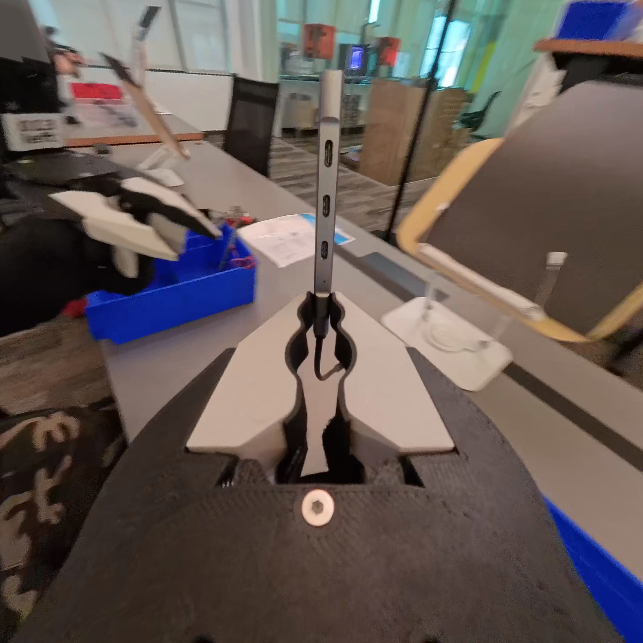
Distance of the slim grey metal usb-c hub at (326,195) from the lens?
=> 10.9 centimetres
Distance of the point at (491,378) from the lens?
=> 50.0 centimetres
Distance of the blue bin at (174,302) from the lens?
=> 48.1 centimetres
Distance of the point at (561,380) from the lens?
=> 51.2 centimetres
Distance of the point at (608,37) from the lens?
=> 103.5 centimetres
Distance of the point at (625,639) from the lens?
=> 24.8 centimetres
